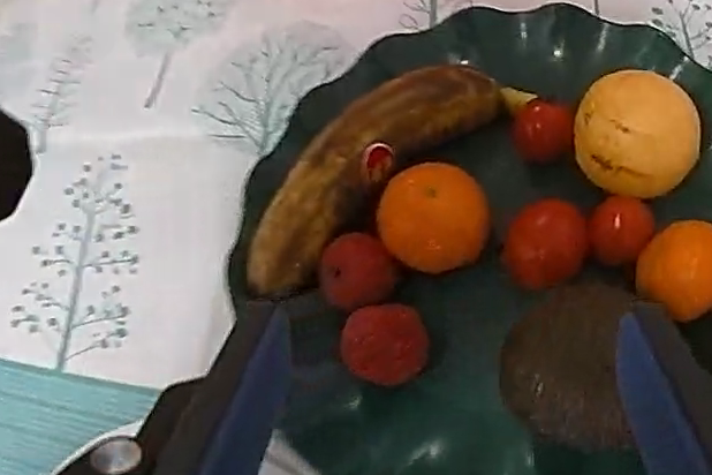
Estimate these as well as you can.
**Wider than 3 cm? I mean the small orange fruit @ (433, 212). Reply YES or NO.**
YES

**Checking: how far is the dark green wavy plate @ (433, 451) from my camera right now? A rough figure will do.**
25 cm

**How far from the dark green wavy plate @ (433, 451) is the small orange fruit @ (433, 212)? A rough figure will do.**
9 cm

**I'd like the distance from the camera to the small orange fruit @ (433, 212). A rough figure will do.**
27 cm

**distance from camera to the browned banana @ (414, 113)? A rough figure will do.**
31 cm

